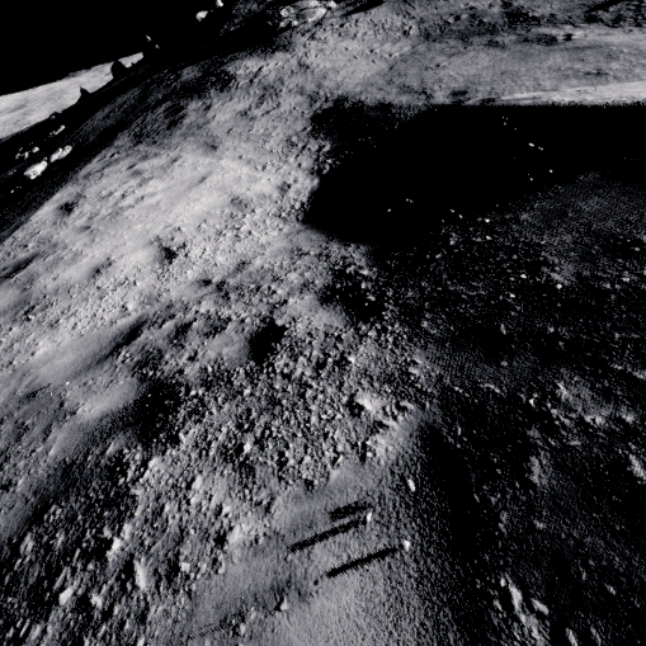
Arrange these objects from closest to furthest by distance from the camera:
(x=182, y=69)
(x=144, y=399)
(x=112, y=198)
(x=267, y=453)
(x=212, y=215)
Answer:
1. (x=267, y=453)
2. (x=144, y=399)
3. (x=212, y=215)
4. (x=112, y=198)
5. (x=182, y=69)

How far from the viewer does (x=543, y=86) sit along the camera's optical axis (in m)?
8.48

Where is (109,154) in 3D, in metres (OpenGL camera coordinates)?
(-6.56, 5.21, -12.47)

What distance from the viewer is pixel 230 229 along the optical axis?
24.3 feet

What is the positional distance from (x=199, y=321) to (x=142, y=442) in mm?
1882

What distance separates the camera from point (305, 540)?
2.10 meters

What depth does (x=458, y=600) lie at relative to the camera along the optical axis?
5.59ft

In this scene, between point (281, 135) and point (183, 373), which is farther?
point (281, 135)

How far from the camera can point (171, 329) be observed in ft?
15.5

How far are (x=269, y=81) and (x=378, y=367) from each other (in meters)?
15.3

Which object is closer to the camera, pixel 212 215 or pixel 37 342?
pixel 37 342

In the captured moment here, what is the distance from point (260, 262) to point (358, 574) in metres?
4.82

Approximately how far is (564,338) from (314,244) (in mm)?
4196

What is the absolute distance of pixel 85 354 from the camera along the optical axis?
15.3ft

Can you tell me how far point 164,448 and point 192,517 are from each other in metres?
0.72

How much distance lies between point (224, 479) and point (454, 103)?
961 centimetres

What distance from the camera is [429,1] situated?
57.9ft

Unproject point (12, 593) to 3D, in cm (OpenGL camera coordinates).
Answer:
(-177, -154, -240)

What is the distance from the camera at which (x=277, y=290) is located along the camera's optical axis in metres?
5.02

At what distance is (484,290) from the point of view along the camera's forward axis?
357 centimetres

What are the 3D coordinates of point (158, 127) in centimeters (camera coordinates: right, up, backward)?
(-563, 669, -1377)

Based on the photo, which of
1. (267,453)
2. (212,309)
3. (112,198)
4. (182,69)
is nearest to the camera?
(267,453)

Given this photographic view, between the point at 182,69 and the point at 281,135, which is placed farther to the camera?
the point at 182,69
